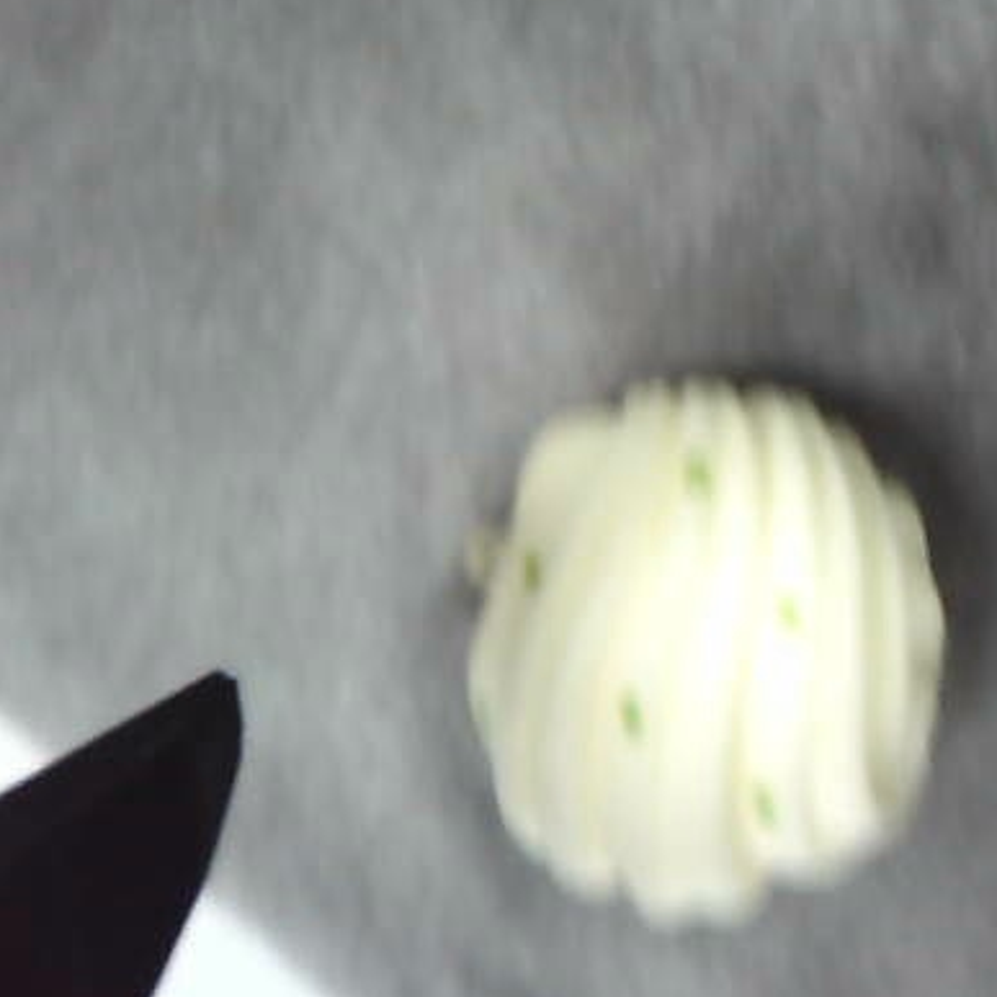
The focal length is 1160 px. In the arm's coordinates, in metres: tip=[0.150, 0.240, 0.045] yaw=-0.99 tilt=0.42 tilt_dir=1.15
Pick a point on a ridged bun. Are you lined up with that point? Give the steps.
Ridged bun: pixel (707, 645)
Where the gripper would land: (637, 707)
Error right in the image ≈ 0.009 m
Error up in the image ≈ 0.008 m
Image right, in the arm's axes = (cos(yaw), sin(yaw)) = (cos(-0.99), sin(-0.99)) = (0.549, -0.836)
Image up, in the arm's axes = (-sin(yaw), cos(yaw)) = (0.836, 0.549)
Move = error right × image right + error up × image up = 0.009 × (0.549, -0.836) + 0.008 × (0.836, 0.549) = (0.012, -0.003) m
Target = tip + move = (0.150, 0.240) + (0.012, -0.003) = (0.162, 0.237) m
Distance to move = √(0.012² + (-0.003)²) = 0.012 m
Lined up (within 0.02 m)? 0.012 < 0.02, so yes
